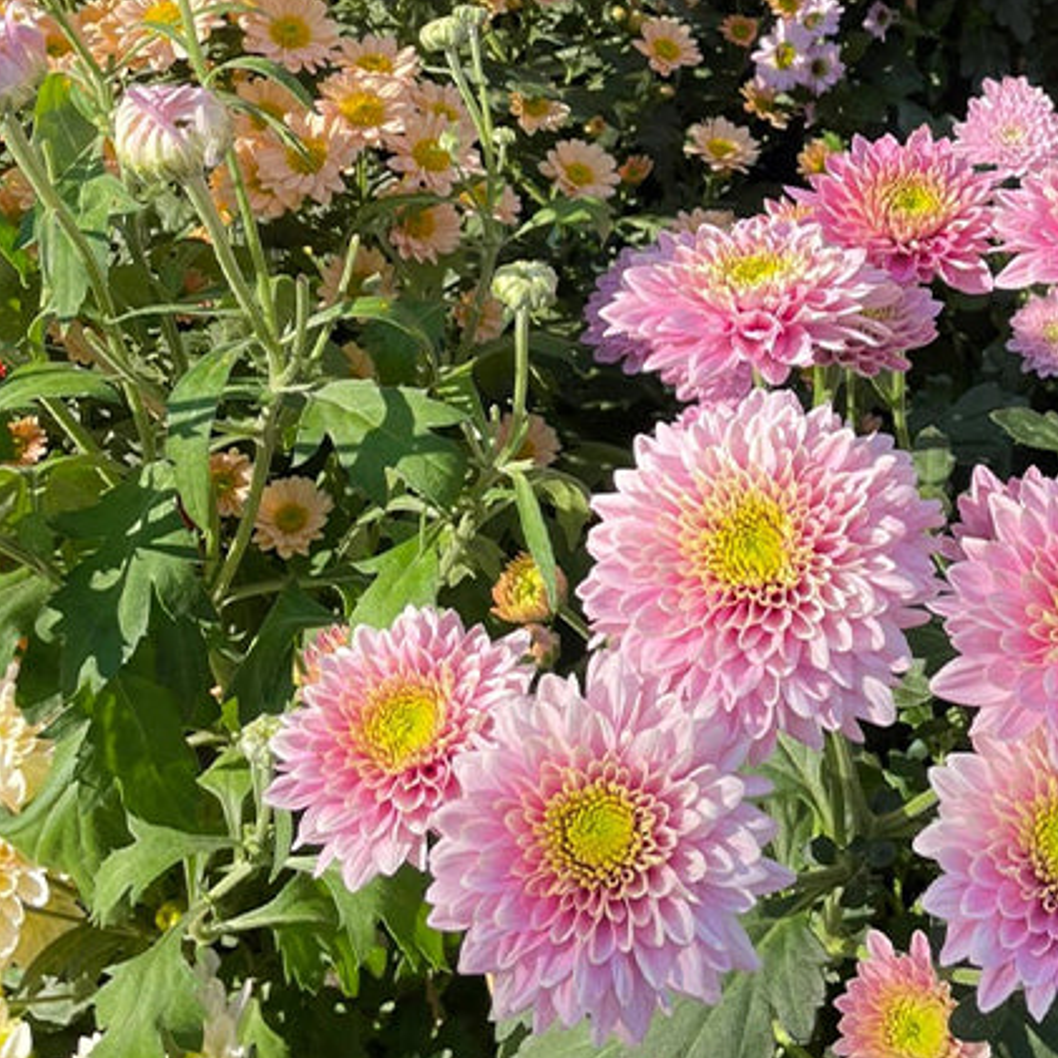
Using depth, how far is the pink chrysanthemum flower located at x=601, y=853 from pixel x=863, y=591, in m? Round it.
0.08 m
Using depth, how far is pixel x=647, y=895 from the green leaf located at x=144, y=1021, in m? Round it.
0.22 m
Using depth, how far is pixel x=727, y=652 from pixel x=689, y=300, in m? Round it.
0.11 m
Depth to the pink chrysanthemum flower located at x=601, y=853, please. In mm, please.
564 mm
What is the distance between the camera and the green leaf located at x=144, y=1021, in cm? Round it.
70 cm
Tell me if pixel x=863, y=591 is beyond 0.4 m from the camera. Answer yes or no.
yes
